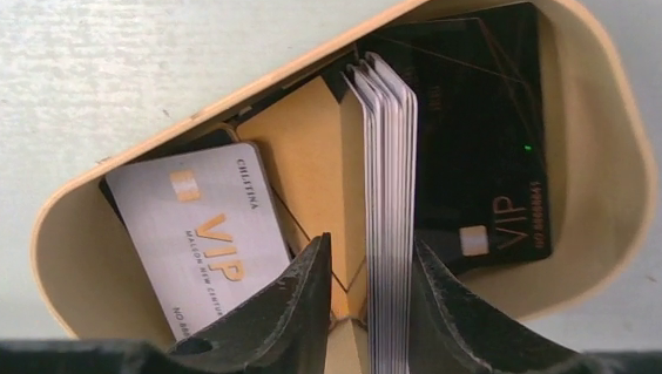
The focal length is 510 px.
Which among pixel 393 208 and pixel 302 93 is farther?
pixel 302 93

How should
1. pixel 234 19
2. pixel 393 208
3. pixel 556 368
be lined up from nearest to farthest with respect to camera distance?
pixel 556 368
pixel 393 208
pixel 234 19

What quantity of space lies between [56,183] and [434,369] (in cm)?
17.8

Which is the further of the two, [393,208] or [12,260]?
[12,260]

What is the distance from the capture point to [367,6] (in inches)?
6.52

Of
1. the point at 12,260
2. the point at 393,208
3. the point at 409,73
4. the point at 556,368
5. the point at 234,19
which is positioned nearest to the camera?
the point at 556,368

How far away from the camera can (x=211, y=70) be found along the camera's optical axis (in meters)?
0.181

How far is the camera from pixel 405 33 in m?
0.150

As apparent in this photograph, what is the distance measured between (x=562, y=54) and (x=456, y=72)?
0.032m

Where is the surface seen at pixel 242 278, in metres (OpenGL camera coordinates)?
(-0.031, -0.033, -0.185)

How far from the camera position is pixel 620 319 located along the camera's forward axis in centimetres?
19.5

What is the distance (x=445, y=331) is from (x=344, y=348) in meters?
0.108

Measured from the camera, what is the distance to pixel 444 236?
0.170m

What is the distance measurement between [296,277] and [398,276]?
0.033m

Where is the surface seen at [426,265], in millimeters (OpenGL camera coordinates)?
(22, -18, -116)

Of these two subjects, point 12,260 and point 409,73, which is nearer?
point 409,73

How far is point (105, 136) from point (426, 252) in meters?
0.134

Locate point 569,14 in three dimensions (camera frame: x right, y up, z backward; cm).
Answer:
(6.0, 4.3, -12.2)

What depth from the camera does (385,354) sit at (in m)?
0.139

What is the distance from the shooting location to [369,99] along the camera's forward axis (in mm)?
133

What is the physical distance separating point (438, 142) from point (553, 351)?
97 millimetres

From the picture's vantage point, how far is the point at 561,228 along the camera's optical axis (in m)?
0.167

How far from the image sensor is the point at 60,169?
0.670ft
